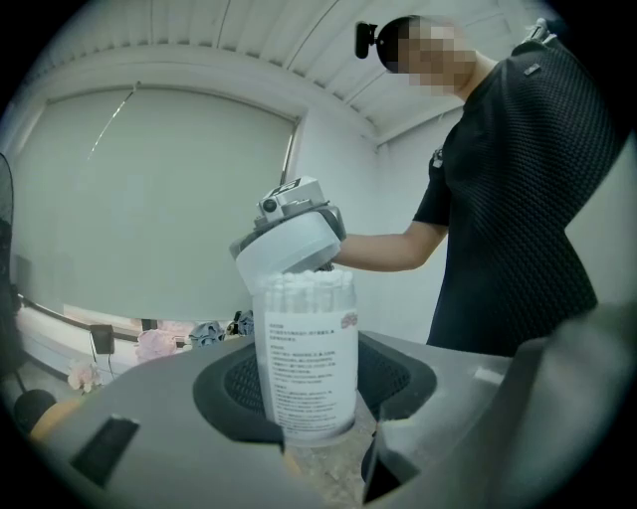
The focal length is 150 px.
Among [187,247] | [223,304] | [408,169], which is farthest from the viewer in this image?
[408,169]

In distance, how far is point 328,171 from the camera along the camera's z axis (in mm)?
1245

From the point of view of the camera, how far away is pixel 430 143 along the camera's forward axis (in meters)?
1.161

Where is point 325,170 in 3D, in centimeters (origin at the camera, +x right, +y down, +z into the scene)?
(6.8, -74.2, 122.8)

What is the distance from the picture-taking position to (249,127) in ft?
3.492

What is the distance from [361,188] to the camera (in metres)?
1.466

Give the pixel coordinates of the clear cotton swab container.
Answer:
[308,348]

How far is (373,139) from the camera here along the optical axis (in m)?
1.573

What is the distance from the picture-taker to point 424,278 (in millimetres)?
1199

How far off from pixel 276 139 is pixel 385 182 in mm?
1293

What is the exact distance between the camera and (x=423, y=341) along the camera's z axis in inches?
42.55

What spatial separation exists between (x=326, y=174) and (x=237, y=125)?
94.7cm

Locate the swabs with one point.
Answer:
(304, 286)

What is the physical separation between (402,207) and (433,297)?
951 millimetres

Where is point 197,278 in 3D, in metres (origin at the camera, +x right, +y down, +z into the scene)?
(-0.878, 0.181, 0.916)

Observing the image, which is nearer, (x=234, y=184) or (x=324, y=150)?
(x=234, y=184)

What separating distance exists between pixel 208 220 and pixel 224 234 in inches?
6.30

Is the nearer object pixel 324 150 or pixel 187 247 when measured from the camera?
pixel 187 247

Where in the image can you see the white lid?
(289, 247)

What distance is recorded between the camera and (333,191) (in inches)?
49.90
